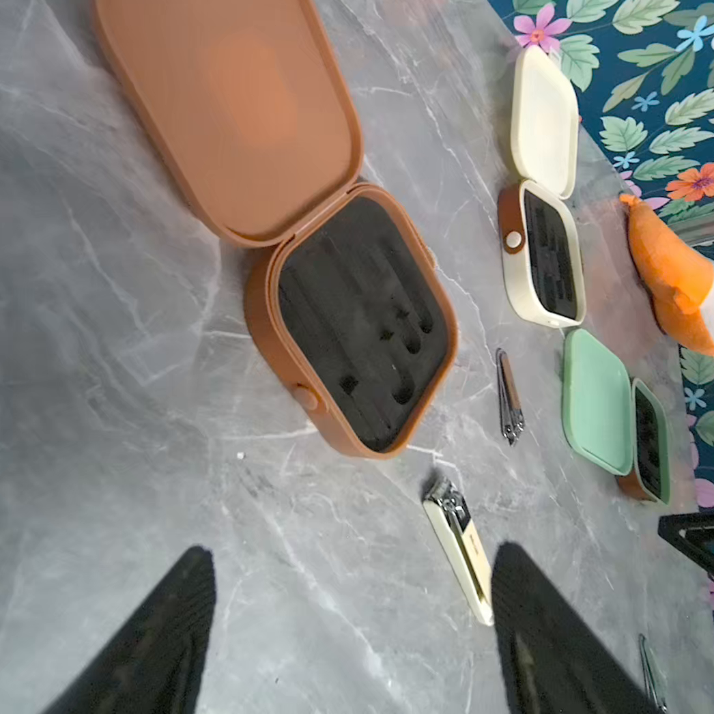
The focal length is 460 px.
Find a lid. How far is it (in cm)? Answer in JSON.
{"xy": [545, 112], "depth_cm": 39.7}
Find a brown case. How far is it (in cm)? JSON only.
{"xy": [213, 41], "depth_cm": 17.6}
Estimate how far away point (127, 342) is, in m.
0.159
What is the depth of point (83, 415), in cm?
14.6
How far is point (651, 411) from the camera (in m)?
0.493
